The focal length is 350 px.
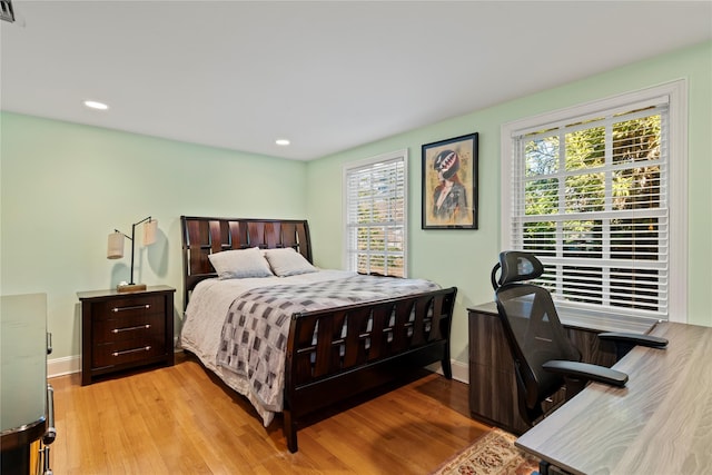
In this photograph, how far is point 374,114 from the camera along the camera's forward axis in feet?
10.3

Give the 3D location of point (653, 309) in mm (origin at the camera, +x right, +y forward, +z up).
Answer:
(1880, 2223, -457)

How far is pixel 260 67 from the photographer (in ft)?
7.46

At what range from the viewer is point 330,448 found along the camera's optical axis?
2.15 meters

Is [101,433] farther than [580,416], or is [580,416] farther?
[101,433]

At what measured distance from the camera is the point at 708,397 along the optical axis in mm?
1092

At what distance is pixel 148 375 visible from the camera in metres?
3.27

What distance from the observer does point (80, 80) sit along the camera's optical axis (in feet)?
8.00

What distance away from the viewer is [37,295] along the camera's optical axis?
2.51 meters

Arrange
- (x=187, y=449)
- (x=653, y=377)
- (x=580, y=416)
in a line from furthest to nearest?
(x=187, y=449) → (x=653, y=377) → (x=580, y=416)

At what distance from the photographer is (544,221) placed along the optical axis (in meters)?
2.71

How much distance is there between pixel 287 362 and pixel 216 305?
1.33m

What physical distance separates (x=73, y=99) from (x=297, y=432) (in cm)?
303

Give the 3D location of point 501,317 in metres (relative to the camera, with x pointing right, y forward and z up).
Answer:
(0.63, 1.53, -0.35)

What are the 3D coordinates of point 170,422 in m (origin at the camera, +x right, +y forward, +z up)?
(-1.28, 2.44, -1.28)

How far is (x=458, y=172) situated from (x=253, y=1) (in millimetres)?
2174

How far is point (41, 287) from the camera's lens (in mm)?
3189

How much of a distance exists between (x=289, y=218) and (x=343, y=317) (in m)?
2.82

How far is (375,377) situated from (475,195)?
5.71 feet

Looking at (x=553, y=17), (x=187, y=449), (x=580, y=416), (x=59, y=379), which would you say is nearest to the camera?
(x=580, y=416)

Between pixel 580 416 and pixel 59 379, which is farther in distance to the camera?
pixel 59 379

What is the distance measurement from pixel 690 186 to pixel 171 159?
4.45 meters

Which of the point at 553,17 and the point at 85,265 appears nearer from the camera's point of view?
the point at 553,17
